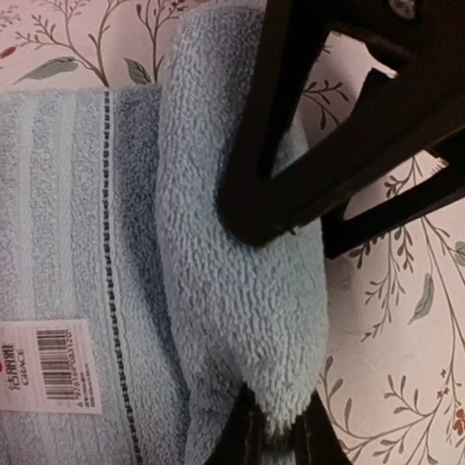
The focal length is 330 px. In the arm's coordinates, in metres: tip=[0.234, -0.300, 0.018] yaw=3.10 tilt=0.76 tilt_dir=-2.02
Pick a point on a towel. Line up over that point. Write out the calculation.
Towel: pixel (195, 314)
Going straight down, the gripper lands at: (256, 380)
Error right in the picture ≈ -0.026 m
Error up in the picture ≈ 0.026 m
Picture right, in the arm's axes = (cos(yaw), sin(yaw)) = (cos(3.10), sin(3.10)) = (-0.999, 0.042)
Picture up, in the arm's axes = (-sin(yaw), cos(yaw)) = (-0.042, -0.999)
Move = error right × picture right + error up × picture up = -0.026 × (-0.999, 0.042) + 0.026 × (-0.042, -0.999) = (0.025, -0.027) m
New position = tip + move = (0.234, -0.300) + (0.025, -0.027) = (0.259, -0.327) m
Distance to move = √(0.025² + (-0.027)²) = 0.037 m
Lined up before the move (within 0.02 m)? 0.037 ≥ 0.02, so no
